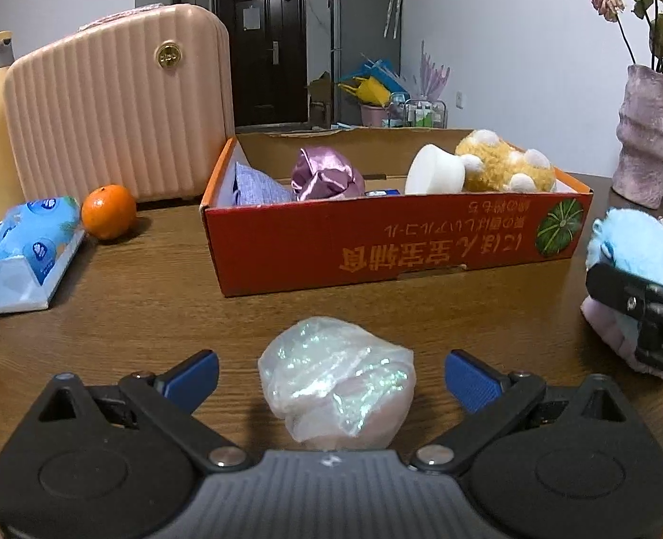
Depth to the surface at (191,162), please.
357 millimeters
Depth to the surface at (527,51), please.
959 millimeters
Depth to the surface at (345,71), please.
2500 millimeters
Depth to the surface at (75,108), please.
292 millimeters
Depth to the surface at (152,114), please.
318 millimeters
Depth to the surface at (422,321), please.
224 millimeters
